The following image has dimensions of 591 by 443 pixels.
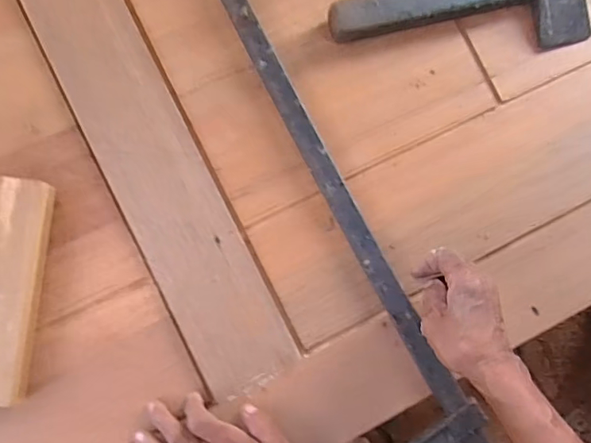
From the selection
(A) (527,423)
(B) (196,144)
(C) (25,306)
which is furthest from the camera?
(B) (196,144)

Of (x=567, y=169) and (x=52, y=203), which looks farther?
(x=567, y=169)

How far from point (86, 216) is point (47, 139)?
98 millimetres

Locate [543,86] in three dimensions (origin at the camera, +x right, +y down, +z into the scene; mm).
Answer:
(311, -169, 622)

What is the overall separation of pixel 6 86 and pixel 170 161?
0.197m

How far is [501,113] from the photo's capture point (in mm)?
615

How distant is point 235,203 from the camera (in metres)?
0.585

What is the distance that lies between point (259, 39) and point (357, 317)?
339mm

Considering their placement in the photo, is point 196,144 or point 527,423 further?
point 196,144

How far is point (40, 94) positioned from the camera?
0.582m

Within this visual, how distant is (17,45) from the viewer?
587 mm

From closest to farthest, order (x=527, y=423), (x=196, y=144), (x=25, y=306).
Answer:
(x=527, y=423), (x=25, y=306), (x=196, y=144)

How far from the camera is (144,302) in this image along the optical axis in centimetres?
56.4

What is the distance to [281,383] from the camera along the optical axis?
552 mm

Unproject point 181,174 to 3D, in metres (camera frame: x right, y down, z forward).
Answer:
(-0.127, -0.052, 0.577)

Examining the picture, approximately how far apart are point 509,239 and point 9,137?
0.586m

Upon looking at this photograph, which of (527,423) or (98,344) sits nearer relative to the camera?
(527,423)

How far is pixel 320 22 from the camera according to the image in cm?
61.4

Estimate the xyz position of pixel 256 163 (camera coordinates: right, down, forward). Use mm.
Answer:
(-44, -66, 595)

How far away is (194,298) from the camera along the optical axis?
0.556 meters

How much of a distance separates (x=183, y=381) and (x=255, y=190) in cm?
22.9

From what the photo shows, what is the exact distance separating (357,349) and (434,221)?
0.586ft

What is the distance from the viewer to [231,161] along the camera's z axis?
1.943 ft
